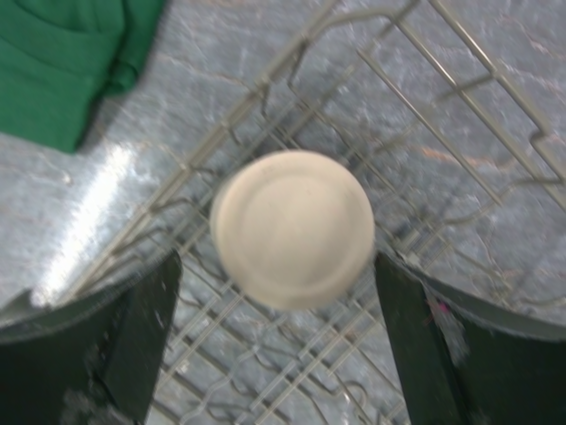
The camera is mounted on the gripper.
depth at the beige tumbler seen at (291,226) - 13.1 cm
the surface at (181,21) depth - 25.3 cm
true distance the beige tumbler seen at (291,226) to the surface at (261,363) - 19.6 cm
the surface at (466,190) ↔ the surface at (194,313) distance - 24.7 cm
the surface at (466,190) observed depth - 28.9 cm
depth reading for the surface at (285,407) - 29.2 cm
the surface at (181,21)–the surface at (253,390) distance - 29.6 cm
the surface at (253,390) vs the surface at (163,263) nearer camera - the surface at (163,263)
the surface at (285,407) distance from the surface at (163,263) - 22.2 cm
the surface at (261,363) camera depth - 28.6 cm
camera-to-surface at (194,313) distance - 27.6 cm
